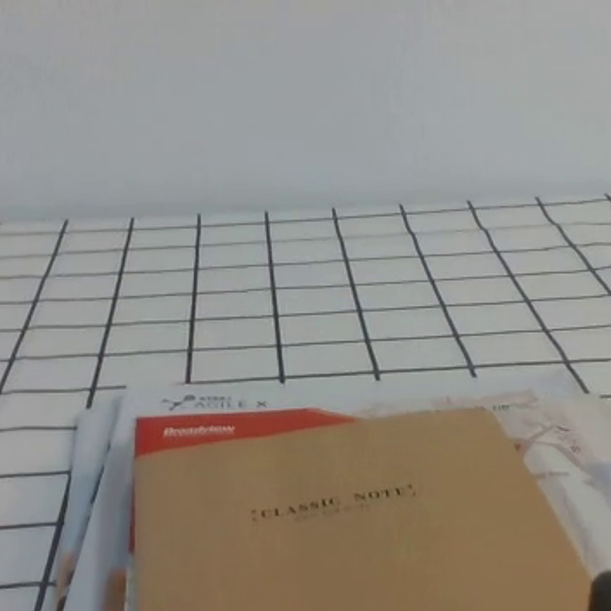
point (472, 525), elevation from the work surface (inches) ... 1.5
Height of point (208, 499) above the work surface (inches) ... 1.4
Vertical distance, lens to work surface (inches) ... 9.5
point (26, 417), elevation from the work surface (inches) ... 0.0
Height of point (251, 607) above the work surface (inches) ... 1.4
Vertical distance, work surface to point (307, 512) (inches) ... 1.4
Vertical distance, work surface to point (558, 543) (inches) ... 1.4
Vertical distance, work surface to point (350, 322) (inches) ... 0.0
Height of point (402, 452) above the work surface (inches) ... 1.5
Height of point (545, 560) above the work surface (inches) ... 1.4
